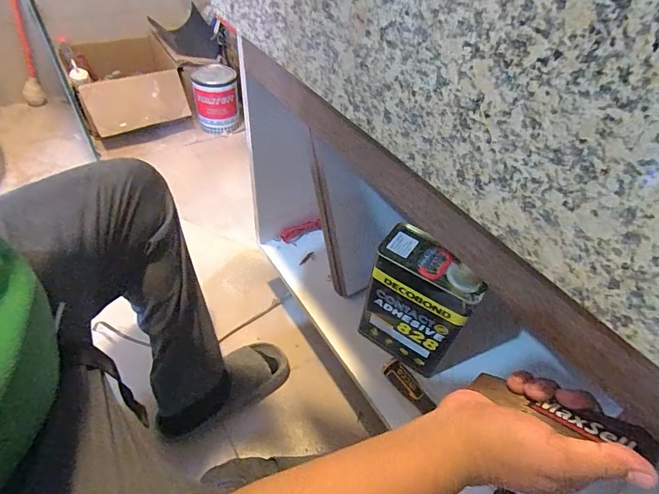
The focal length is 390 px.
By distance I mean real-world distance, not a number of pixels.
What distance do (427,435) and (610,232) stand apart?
0.597ft

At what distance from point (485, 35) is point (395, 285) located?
1.389ft

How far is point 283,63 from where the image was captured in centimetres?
45.1

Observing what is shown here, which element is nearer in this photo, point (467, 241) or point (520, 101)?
point (520, 101)

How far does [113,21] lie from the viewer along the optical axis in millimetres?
1630

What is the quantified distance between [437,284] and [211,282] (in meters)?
0.649

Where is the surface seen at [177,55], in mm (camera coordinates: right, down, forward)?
(-565, -712, 1461)

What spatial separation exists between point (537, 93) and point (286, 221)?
721 mm

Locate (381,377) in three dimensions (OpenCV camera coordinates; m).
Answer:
(0.093, 0.233, 0.704)

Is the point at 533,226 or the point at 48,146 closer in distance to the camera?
the point at 533,226

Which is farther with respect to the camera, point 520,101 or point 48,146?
point 48,146

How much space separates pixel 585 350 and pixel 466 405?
98 mm

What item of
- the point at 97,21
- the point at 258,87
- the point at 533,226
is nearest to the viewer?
the point at 533,226

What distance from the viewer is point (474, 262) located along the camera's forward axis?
1.176 feet

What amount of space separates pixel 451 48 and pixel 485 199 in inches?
4.08

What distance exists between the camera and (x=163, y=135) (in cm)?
148.6

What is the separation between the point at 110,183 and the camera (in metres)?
0.589

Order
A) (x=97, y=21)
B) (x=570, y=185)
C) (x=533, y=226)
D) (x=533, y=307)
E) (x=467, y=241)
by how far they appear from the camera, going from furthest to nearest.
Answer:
(x=97, y=21), (x=467, y=241), (x=533, y=307), (x=533, y=226), (x=570, y=185)

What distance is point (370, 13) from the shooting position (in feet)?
0.999

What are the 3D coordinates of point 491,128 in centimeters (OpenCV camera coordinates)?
(10.5, -7.7, 25.5)

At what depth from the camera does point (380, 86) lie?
32.7 centimetres

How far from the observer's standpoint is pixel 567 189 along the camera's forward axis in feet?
0.749

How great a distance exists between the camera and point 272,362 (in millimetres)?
850
